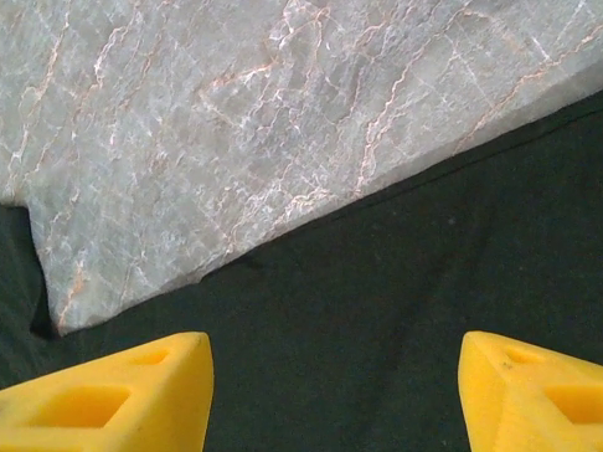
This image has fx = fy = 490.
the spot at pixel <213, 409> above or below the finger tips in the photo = Below
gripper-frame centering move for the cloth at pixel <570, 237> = Right: 8.7 centimetres, then down: 2.7 centimetres
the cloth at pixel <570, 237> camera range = 17.8 centimetres
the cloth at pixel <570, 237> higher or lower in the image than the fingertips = Higher
